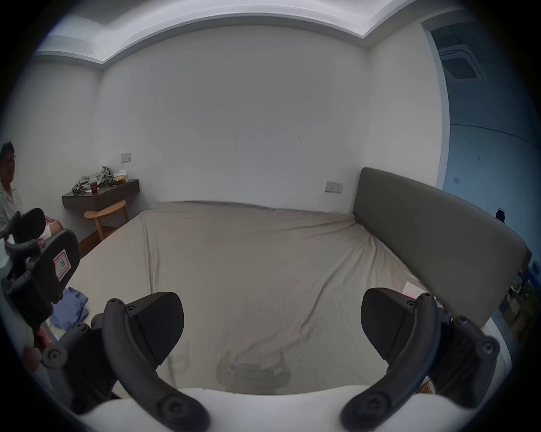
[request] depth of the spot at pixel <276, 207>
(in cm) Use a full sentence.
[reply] From the lens, the spot at pixel <276, 207> is about 149.9cm away.
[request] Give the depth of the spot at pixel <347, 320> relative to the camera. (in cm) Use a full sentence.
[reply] Along the camera's viewing axis, the spot at pixel <347, 320> is 46.4cm out.
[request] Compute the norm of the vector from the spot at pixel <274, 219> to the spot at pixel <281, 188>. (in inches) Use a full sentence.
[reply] A string stretched from the spot at pixel <274, 219> to the spot at pixel <281, 188> would measure 13.5in.
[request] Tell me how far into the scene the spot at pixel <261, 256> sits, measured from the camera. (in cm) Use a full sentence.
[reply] Relative to the camera, the spot at pixel <261, 256> sits at a depth of 80.7cm.
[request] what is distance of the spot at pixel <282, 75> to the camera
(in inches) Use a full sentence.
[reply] The spot at pixel <282, 75> has a depth from the camera of 40.5in.
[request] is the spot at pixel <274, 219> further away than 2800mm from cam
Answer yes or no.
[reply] No.
